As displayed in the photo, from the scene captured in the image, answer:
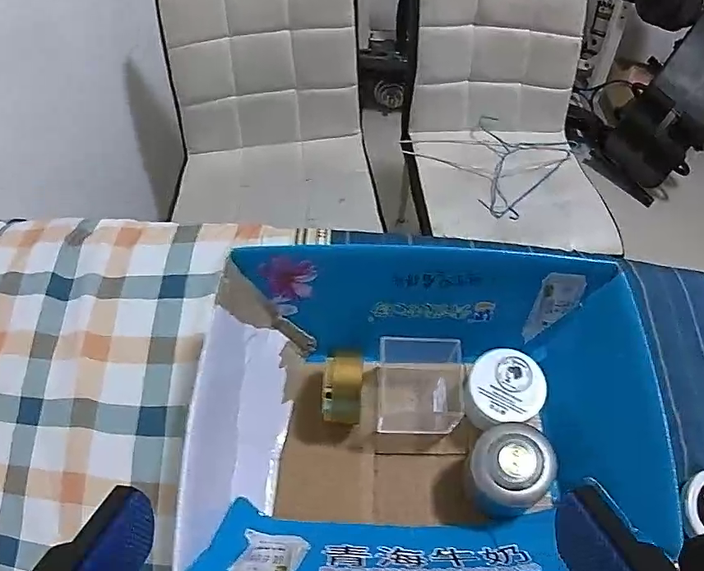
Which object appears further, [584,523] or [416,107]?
[416,107]

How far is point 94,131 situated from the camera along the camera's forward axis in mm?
931

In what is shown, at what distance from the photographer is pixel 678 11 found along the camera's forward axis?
133.2cm

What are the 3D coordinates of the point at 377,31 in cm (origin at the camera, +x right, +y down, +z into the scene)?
(10.7, -110.5, 198.7)

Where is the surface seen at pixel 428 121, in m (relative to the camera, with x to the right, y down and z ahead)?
(0.171, -0.373, 1.087)

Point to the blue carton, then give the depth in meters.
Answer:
(586,310), 0.405 meters

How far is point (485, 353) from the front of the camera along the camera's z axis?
448 mm

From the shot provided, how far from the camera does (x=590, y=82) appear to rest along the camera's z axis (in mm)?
1889

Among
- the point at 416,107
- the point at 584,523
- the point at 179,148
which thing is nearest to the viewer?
the point at 584,523

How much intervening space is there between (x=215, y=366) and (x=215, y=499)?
0.097 m

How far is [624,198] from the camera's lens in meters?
1.627

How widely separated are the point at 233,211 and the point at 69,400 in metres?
0.621

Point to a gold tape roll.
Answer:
(343, 388)

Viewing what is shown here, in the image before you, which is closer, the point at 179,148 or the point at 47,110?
the point at 47,110

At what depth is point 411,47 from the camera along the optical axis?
3.181 ft

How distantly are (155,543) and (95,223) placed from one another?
38.3 centimetres

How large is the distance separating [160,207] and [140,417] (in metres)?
1.007

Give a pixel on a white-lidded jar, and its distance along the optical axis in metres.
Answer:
(507, 388), 0.395 metres

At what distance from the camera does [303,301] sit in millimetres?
417

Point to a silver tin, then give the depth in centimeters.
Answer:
[512,471], 34.0 centimeters

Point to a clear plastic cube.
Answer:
(418, 397)

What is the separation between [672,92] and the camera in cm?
144.4
